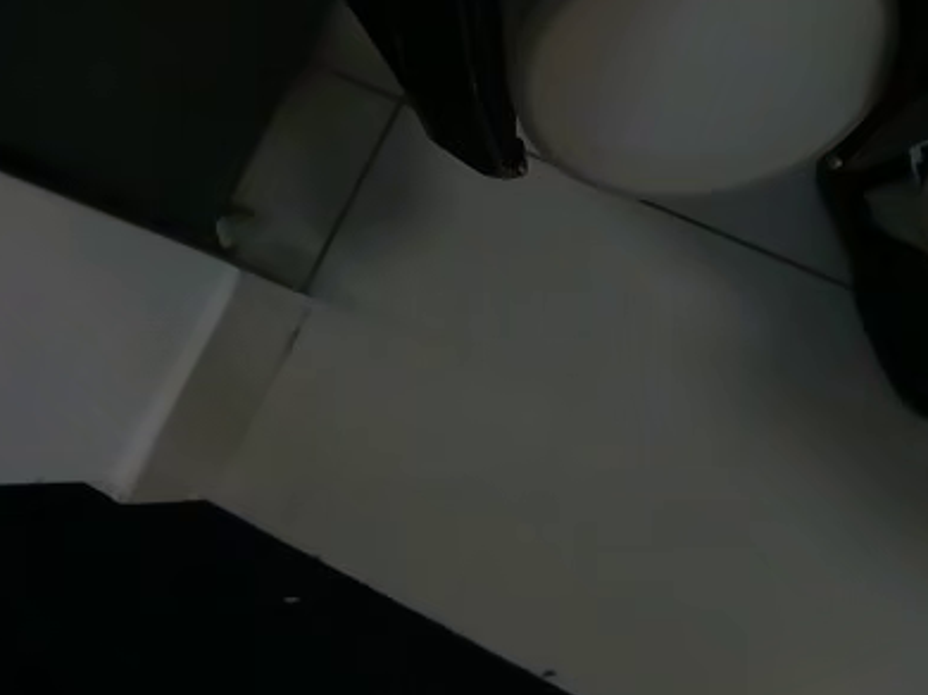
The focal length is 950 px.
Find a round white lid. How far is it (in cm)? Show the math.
Position in the image: (700, 65)
Edge pixels: (519, 115), (890, 3)
Span in pixels = √((890 - 519)² + (115 - 3)²) = 388 px
Real span ≈ 3.2 cm
Distance = focal length × real span / span in pixels = 950 × 3.2 / 388 = 7.8 cm
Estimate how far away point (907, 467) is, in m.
0.586
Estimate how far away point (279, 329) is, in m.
0.621
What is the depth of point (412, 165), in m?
0.659
